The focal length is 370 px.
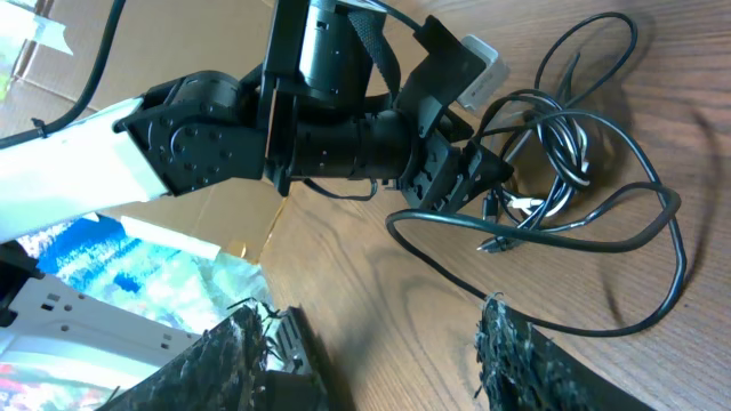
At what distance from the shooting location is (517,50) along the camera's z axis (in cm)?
44.3

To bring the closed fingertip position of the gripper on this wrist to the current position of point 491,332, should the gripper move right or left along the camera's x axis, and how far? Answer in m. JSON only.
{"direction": "right", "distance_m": 0.030}

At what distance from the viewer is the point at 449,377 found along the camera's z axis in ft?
1.15

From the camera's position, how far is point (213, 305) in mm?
1019

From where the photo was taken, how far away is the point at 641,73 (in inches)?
11.99

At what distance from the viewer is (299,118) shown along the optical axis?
0.808ft

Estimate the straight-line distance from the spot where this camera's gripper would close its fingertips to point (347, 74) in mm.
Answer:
189

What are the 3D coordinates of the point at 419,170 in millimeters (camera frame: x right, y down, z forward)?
(45, -26, 292)

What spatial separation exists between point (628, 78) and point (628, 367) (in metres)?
0.23

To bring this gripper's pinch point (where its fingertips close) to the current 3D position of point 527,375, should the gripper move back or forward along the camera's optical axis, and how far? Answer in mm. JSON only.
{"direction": "back", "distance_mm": 24}

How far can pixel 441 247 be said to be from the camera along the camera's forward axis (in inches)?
16.82

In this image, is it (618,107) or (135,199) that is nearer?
(135,199)

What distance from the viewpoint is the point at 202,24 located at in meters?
0.81

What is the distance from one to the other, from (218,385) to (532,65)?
449mm

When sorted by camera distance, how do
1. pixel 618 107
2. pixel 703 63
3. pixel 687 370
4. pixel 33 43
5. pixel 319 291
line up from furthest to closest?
1. pixel 33 43
2. pixel 319 291
3. pixel 618 107
4. pixel 703 63
5. pixel 687 370

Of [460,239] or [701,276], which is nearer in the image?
[701,276]

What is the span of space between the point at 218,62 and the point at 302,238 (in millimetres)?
448

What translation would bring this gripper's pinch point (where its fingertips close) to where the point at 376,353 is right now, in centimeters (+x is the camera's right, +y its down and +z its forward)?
(1.8, 14.9, 35.8)

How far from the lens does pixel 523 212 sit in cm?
34.1

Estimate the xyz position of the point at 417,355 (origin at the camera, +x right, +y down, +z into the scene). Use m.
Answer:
(0.059, 0.163, 0.395)

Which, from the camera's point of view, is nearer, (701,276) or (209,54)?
(701,276)

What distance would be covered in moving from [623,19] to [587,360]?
11.90 inches

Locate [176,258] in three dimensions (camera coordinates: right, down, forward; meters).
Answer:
(-0.482, 0.143, 0.959)

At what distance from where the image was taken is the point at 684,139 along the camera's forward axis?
26.0cm

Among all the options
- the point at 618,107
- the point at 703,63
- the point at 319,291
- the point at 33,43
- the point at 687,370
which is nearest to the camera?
the point at 687,370

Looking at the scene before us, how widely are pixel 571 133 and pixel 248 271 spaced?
90.7cm
